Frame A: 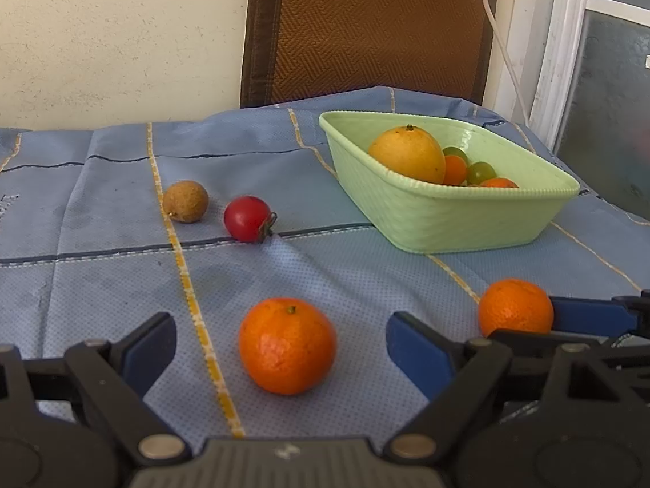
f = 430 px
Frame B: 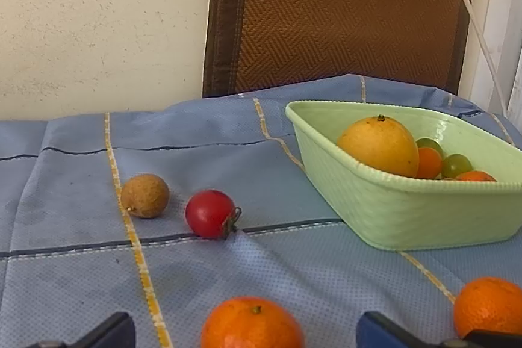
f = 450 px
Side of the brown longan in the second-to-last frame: left.
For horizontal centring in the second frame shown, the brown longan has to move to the right.
